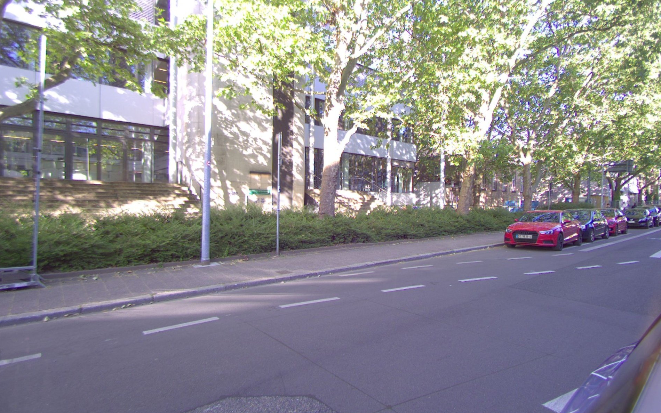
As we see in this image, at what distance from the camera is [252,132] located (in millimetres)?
17714

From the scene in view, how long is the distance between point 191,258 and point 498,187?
5343cm

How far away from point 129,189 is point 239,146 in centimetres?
533

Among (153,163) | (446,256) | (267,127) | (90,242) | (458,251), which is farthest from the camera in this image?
(153,163)

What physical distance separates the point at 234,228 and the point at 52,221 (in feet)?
13.1

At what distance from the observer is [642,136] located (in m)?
27.2

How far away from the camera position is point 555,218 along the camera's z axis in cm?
1308

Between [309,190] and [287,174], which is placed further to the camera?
[309,190]

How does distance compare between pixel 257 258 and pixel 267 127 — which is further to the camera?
pixel 267 127

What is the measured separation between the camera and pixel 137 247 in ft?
23.9

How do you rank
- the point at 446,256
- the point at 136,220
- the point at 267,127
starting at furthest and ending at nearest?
the point at 267,127, the point at 446,256, the point at 136,220

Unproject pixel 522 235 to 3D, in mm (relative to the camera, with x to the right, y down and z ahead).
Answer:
(6903, 996, 12535)

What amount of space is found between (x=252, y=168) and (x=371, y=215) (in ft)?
23.8

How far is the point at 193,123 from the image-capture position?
16.4 m

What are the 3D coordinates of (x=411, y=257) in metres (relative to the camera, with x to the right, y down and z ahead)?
(2.34, 1.41, 10.05)

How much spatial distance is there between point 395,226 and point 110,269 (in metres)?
9.19

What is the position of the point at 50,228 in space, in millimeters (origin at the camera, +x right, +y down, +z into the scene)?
(-5670, 427, 6912)

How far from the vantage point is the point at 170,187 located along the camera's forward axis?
15586mm

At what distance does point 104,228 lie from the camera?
7738 millimetres

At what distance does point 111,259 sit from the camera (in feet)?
23.3

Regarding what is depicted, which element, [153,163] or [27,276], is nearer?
[27,276]

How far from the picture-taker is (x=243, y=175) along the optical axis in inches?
685

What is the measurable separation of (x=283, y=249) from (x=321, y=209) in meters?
2.42
